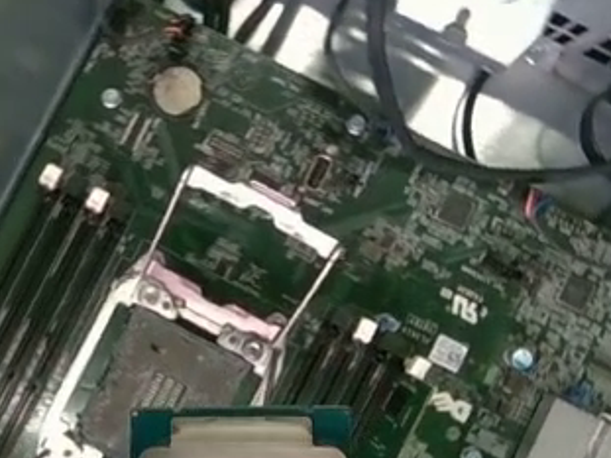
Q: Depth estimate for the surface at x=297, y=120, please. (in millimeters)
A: 321 millimeters
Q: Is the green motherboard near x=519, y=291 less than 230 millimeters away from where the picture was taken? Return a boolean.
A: false
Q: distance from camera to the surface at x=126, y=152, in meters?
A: 0.31 meters
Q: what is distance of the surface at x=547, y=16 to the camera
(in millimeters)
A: 249 millimeters
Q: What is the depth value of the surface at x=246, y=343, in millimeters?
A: 308 millimeters
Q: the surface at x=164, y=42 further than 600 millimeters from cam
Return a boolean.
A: false
